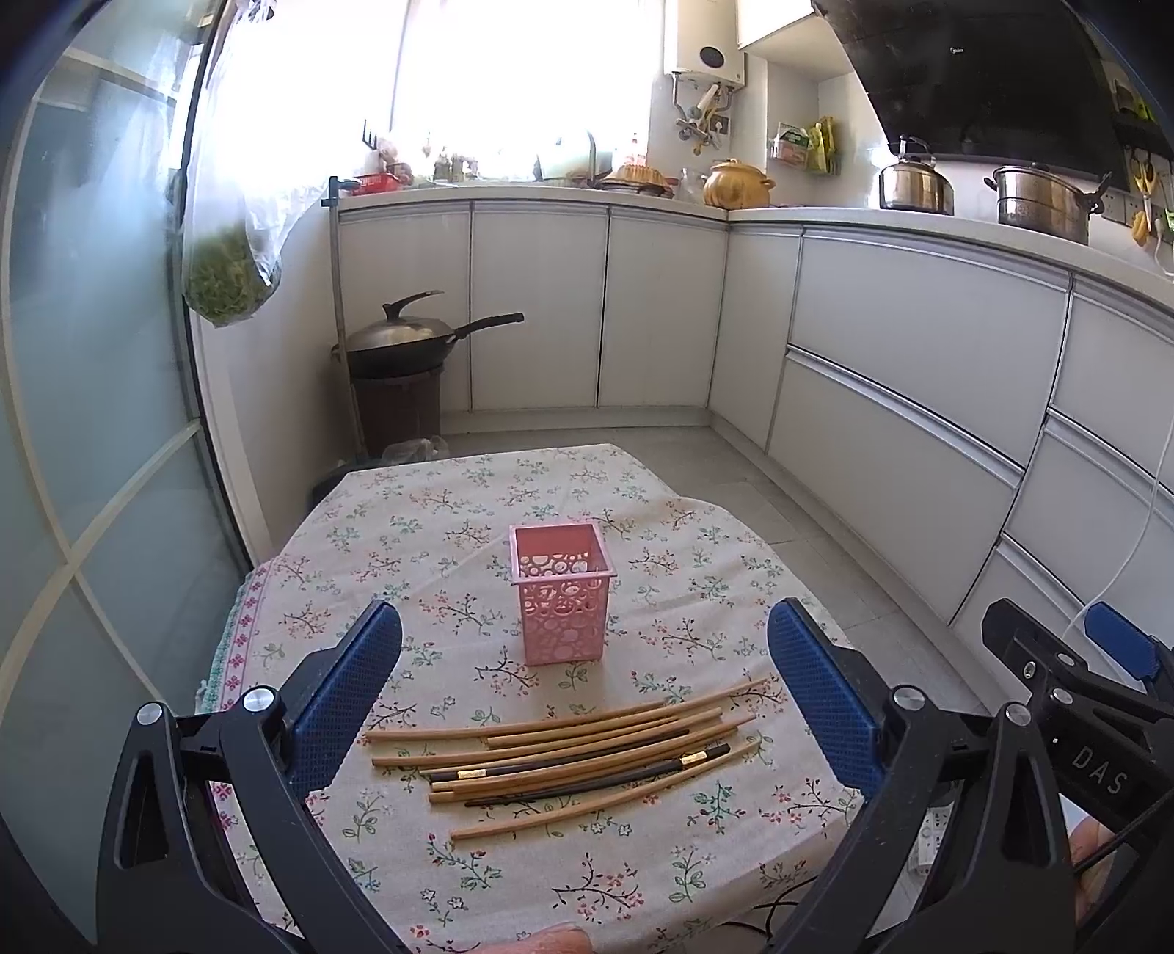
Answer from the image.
The actual length of the pink perforated basket is close to 119 millimetres.
Comparing the bamboo chopstick located at (748, 746) with the floral cloth, the object at greater depth is the floral cloth.
The pink perforated basket is roughly 68 millimetres across.
The wooden chopstick located at (637, 756) has a depth from the camera of 283 millimetres.
